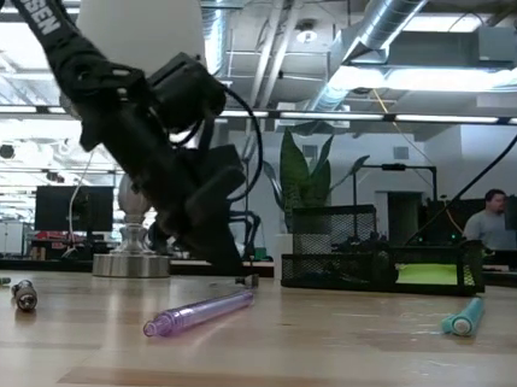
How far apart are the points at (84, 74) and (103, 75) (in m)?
0.017
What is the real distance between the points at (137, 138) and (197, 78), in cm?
8.6
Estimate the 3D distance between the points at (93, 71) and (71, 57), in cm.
2.7
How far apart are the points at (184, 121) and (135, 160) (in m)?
0.068
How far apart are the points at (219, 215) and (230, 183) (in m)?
0.070
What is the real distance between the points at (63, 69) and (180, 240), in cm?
20.6
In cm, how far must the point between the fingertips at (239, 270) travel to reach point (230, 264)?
1.9
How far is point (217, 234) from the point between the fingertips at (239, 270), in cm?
5.0
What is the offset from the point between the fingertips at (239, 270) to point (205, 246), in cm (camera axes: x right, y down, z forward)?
-3.6, -2.8, -3.0
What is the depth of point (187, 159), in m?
0.408
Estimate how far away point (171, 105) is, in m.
0.397
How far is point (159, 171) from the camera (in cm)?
39.1
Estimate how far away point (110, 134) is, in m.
0.394
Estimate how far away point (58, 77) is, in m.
0.383
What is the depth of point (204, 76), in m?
0.403
